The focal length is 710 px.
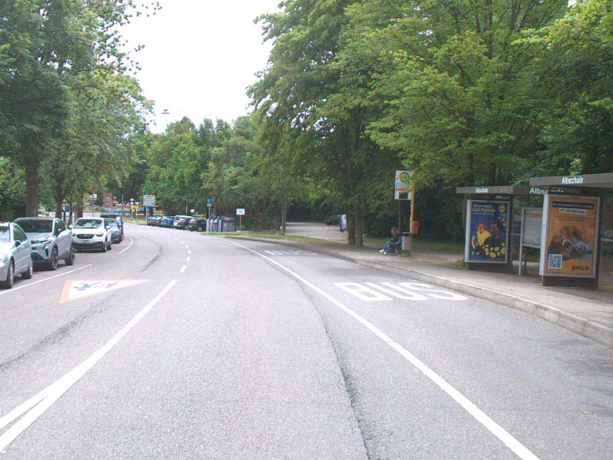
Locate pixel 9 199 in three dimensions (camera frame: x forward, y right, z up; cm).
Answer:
(3986, -1695, 164)

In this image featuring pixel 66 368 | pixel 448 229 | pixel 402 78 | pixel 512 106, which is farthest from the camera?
pixel 448 229

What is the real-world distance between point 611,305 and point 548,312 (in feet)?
6.87

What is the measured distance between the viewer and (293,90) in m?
36.2

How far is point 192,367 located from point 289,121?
3065 cm

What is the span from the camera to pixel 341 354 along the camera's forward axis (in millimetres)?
8218

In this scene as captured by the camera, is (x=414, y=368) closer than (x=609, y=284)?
Yes

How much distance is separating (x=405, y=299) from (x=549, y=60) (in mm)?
13783

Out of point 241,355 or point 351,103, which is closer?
point 241,355

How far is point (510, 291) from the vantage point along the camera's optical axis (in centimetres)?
1391

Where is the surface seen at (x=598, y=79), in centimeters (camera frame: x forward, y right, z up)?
(2333, 944, 463)

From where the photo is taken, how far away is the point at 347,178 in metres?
39.7

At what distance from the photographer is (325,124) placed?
3844cm

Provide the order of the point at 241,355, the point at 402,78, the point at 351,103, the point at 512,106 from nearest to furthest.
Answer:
the point at 241,355 < the point at 512,106 < the point at 402,78 < the point at 351,103

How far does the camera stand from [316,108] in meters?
33.4

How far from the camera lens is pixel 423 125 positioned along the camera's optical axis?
22.7m

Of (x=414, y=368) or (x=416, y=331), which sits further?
(x=416, y=331)

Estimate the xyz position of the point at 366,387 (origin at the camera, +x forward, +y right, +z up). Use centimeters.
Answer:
(666, 56, -140)

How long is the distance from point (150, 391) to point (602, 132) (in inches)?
1007

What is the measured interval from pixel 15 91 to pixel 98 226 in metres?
11.5

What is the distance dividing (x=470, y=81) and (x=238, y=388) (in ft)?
62.3

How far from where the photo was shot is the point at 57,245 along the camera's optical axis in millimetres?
21599

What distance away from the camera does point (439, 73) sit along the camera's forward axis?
2144 centimetres
